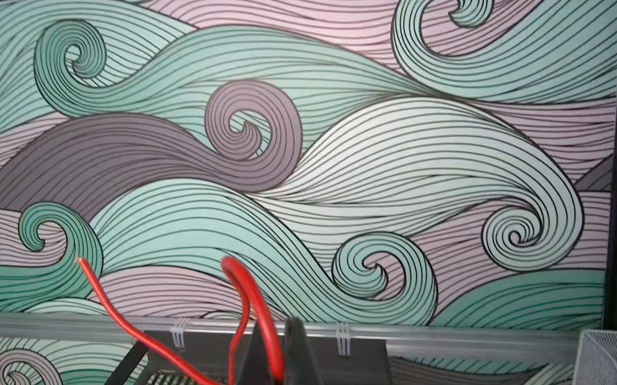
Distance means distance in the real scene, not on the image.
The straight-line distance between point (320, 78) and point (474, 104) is 23 cm.
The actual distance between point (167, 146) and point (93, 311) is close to 33 cm.
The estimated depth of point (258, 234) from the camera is 57 cm.
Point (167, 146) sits 53 cm from the camera.
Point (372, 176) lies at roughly 54 cm from the camera.
